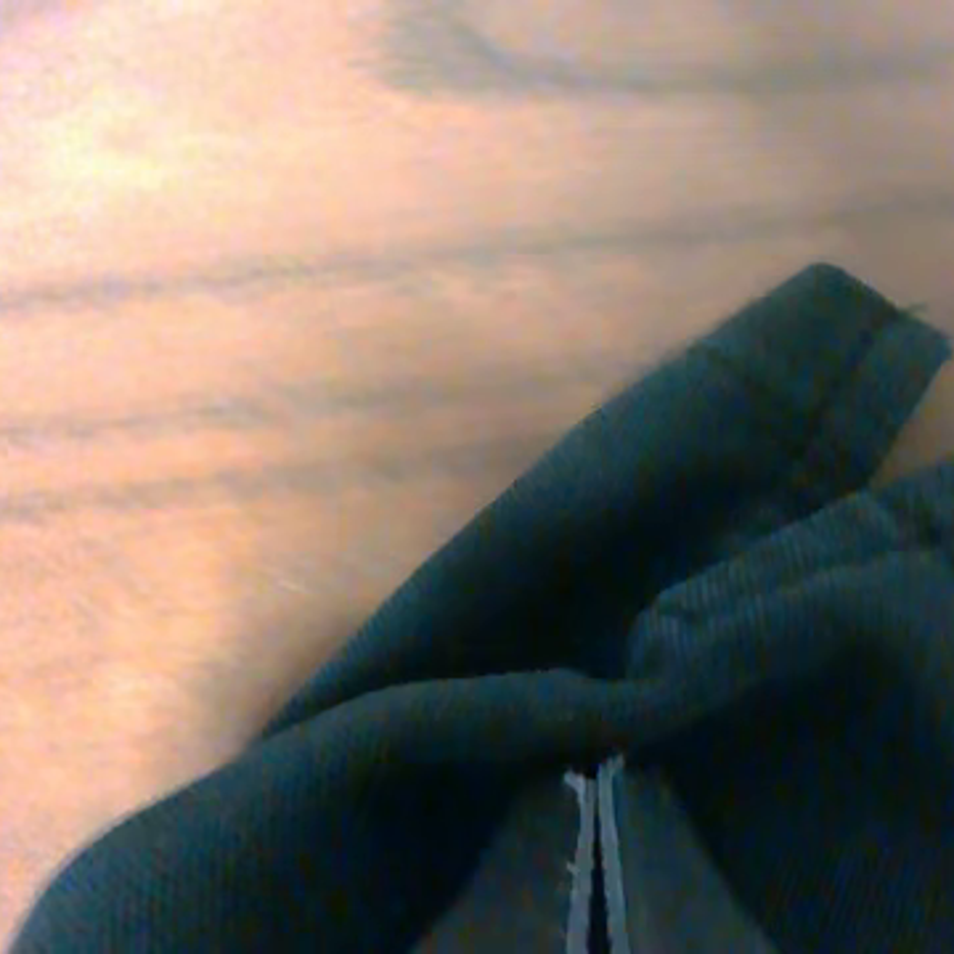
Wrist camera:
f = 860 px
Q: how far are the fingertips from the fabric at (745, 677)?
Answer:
0.8 inches
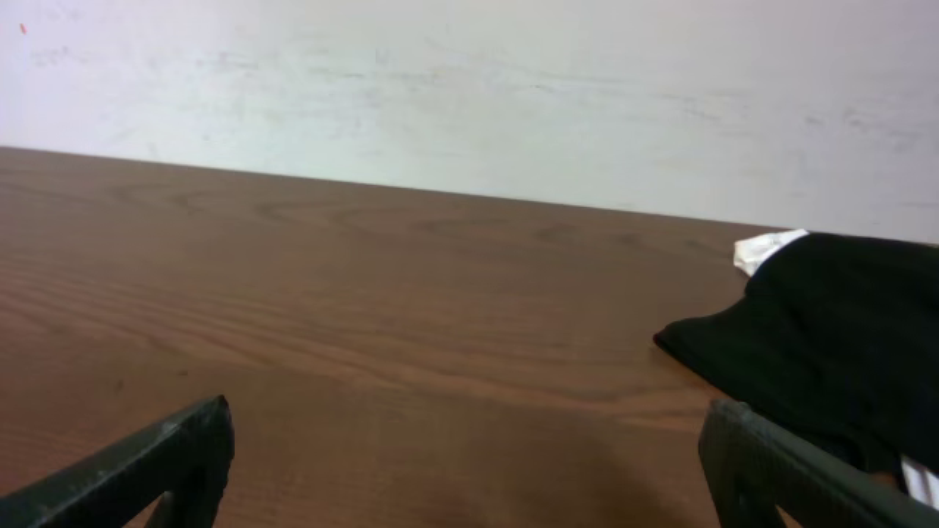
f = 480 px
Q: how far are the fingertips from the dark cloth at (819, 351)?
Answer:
14.5 inches
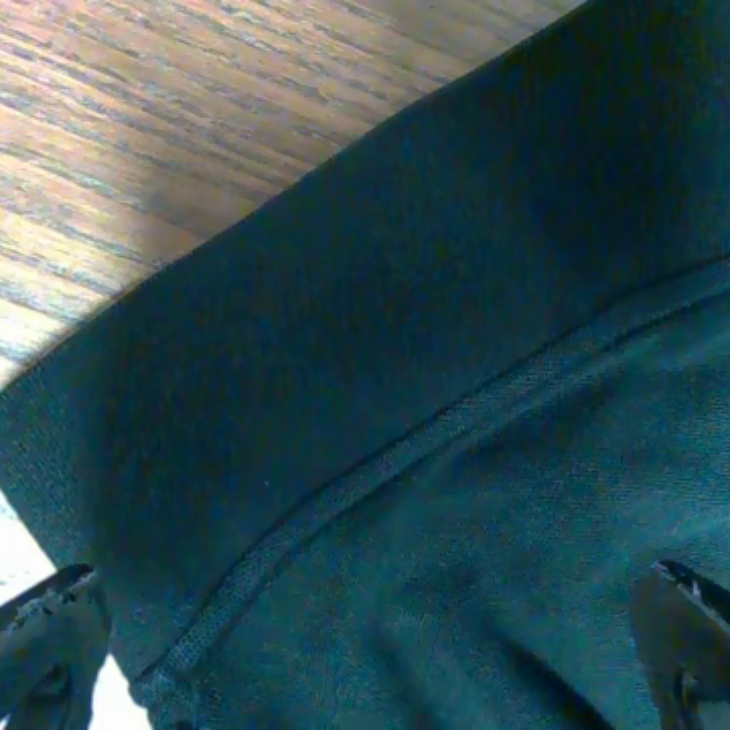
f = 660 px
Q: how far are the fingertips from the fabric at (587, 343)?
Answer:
3.0 inches
